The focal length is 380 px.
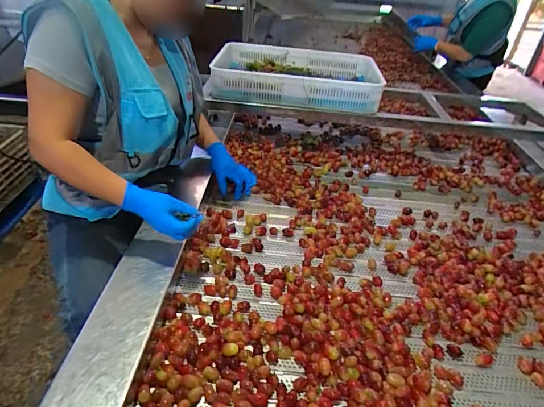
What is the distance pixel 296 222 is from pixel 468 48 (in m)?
1.738

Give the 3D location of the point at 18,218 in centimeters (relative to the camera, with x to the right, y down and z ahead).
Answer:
(-144.3, 8.6, 215.5)

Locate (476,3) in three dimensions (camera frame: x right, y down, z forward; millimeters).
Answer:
(1060, -1037, 1963)

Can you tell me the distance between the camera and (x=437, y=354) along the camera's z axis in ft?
2.407

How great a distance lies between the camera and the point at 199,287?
32.35 inches

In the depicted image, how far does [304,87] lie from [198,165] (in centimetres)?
44.0

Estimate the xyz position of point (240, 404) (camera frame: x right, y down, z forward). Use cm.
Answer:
(-5.1, 32.7, 61.6)

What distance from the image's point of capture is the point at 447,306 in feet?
2.710

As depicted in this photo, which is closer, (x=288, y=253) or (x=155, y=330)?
(x=155, y=330)

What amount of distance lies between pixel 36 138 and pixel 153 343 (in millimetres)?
461

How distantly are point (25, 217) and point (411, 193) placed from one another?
2.096 metres

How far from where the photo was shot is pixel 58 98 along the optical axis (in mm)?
721

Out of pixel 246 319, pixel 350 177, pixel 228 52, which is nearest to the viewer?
pixel 246 319

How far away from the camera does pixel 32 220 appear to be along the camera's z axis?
2.206 meters

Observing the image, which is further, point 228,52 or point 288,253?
point 228,52

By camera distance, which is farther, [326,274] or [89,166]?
[326,274]

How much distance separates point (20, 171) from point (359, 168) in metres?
1.849

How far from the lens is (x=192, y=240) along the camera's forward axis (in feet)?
3.063

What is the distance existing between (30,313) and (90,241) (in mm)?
1096

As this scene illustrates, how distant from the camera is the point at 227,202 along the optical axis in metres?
1.106

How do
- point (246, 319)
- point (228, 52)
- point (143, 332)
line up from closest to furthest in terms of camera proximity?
point (143, 332) → point (246, 319) → point (228, 52)

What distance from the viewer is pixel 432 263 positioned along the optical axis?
3.065 ft

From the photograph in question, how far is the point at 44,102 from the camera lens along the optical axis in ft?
2.390
